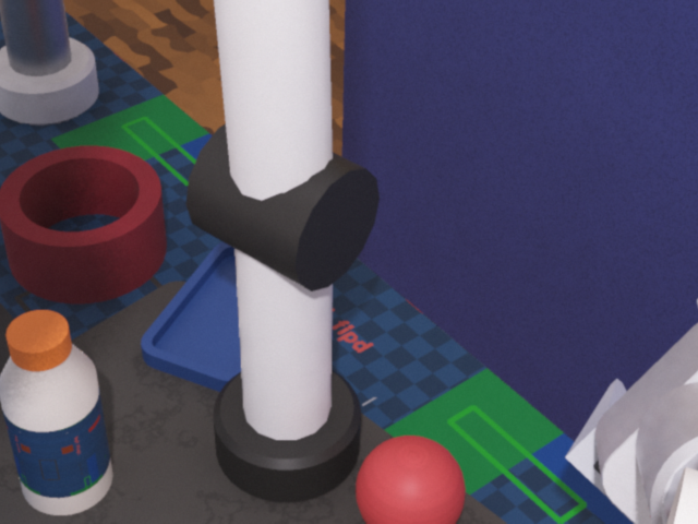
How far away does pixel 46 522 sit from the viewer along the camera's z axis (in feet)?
2.183

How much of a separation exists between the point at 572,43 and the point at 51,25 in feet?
1.480

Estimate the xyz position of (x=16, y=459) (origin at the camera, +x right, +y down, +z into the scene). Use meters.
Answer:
(-0.173, 0.103, 0.652)

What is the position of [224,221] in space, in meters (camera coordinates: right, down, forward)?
(-0.057, -0.019, 0.573)

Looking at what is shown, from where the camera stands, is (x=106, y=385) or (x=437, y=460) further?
(x=106, y=385)

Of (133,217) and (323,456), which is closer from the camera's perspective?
(323,456)

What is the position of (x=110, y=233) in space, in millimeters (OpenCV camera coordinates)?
(-147, -18, 772)

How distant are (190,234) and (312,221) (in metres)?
0.310

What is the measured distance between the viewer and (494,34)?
1.171 m

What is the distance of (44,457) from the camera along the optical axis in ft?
2.091

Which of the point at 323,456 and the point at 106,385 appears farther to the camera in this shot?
the point at 106,385

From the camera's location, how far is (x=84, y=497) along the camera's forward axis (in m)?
0.665

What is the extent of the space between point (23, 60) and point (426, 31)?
46.9 cm

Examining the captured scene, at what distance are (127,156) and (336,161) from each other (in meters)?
0.302

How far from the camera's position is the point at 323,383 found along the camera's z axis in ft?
2.143

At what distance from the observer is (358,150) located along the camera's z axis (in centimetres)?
144.8

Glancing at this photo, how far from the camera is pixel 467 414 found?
0.731m

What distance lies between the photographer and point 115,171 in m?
0.831

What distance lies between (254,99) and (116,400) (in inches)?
10.84

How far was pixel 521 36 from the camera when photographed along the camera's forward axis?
1142 mm

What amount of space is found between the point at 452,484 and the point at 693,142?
503 millimetres
